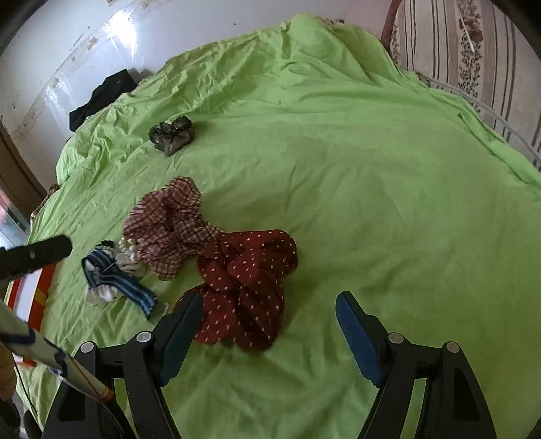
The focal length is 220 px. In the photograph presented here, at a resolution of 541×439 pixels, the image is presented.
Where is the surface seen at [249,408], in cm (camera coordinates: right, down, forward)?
(-1.2, 11.3, 9.2)

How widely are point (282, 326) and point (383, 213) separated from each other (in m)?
0.122

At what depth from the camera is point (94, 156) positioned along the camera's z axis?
46.9cm

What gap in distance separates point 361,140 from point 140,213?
250mm

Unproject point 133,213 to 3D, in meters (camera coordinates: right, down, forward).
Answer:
(-0.114, -0.007, 0.154)

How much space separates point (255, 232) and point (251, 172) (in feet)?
0.404

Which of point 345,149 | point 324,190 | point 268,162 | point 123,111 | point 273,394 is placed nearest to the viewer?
point 273,394

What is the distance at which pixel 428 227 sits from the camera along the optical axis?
0.470ft

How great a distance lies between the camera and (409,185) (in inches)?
6.84

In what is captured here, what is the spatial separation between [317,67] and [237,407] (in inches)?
18.76

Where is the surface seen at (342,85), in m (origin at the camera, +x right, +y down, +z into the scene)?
(0.123, -0.234, 0.306)

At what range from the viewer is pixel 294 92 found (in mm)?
341

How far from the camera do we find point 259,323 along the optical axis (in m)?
0.120

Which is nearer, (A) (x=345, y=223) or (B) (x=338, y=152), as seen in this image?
(A) (x=345, y=223)

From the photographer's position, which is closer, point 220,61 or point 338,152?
point 338,152

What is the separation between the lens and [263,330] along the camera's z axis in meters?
0.120

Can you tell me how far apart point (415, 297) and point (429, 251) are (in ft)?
0.133

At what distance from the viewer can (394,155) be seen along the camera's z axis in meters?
0.204

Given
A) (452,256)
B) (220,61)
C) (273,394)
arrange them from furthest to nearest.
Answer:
1. (220,61)
2. (452,256)
3. (273,394)

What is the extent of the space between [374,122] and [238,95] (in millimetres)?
305

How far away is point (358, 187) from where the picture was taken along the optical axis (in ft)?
0.629

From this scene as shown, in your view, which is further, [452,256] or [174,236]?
[174,236]

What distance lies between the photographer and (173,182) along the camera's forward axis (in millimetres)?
171
